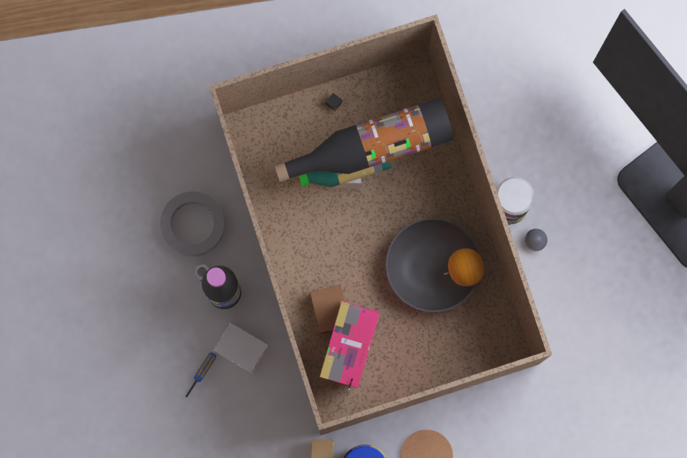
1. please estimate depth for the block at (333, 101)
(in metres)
around 3.46 m
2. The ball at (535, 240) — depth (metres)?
around 3.41 m
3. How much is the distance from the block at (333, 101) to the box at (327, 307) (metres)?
around 0.37 m
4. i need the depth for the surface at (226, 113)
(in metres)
around 3.48 m
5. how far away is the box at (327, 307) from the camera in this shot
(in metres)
around 3.40 m
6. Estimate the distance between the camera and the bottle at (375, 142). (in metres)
around 3.27 m
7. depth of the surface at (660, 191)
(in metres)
around 3.45 m
